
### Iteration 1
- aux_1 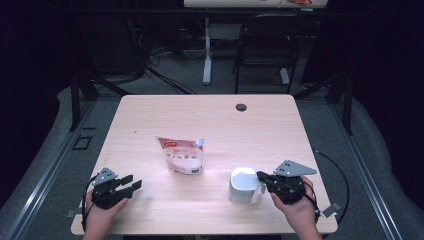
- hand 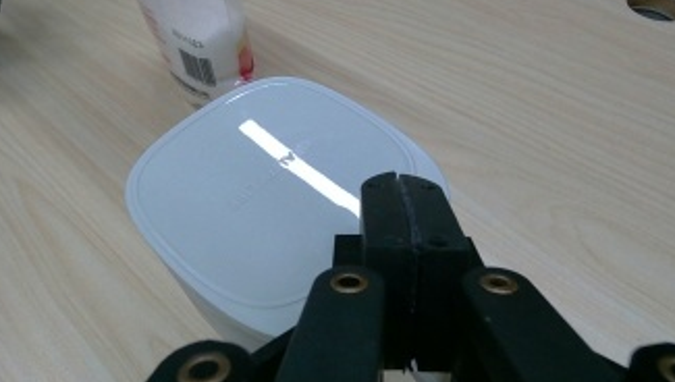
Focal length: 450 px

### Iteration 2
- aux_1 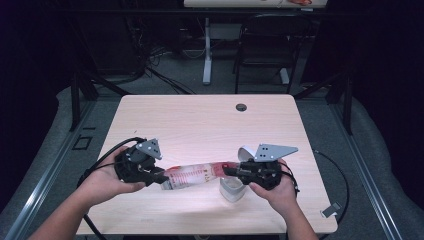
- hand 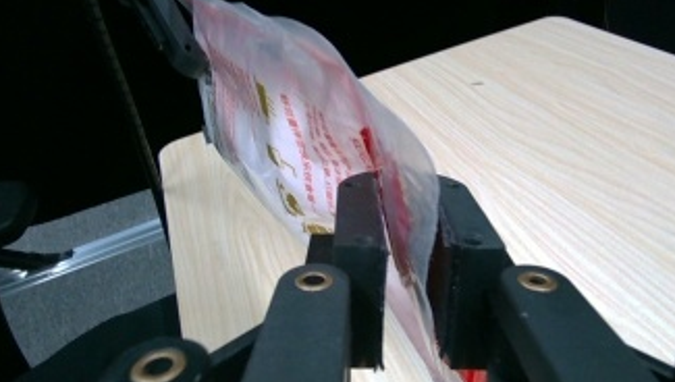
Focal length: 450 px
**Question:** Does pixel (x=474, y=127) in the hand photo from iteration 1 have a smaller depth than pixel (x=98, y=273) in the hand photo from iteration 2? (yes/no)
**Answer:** Yes.

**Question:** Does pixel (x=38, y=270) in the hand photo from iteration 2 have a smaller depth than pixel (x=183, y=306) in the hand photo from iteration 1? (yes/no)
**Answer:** No.

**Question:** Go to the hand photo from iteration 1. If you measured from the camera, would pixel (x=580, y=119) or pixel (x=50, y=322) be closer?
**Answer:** pixel (x=50, y=322)

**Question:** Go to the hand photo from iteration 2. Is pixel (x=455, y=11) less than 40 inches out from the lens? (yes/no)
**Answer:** No.

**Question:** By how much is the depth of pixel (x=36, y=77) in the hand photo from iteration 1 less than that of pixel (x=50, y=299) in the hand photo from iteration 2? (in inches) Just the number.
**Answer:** 34.7

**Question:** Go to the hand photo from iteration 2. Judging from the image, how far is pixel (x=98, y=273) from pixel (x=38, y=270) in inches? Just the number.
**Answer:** 7.6

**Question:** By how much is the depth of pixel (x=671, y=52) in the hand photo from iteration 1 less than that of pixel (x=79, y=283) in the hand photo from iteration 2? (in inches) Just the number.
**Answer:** 36.6

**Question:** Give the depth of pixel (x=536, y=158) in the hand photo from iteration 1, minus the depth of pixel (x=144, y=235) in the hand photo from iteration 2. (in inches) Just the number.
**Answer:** -43.1

